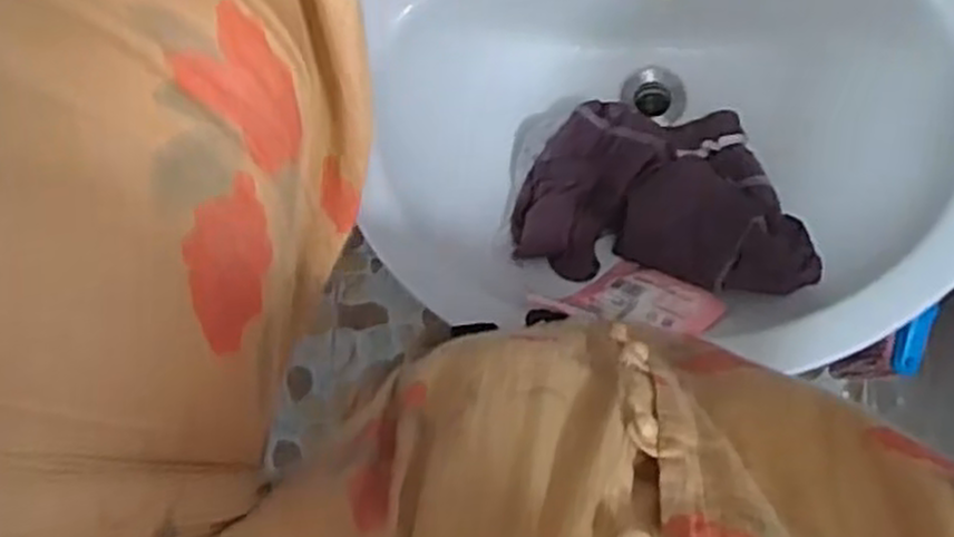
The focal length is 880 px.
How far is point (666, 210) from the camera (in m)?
0.69
